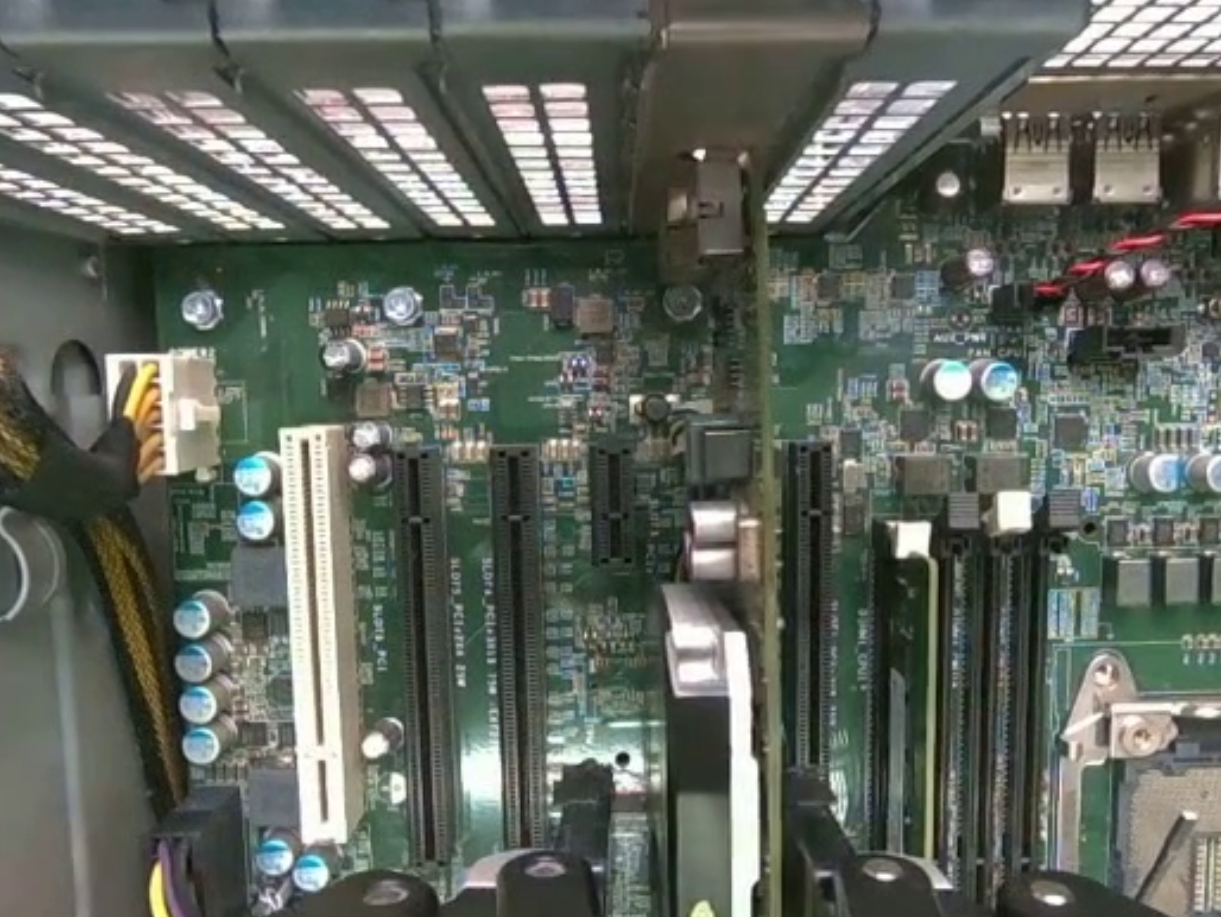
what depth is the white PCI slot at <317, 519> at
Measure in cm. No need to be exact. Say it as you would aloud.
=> Nineteen centimetres.
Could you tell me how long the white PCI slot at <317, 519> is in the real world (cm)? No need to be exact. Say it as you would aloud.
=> Nine centimetres.
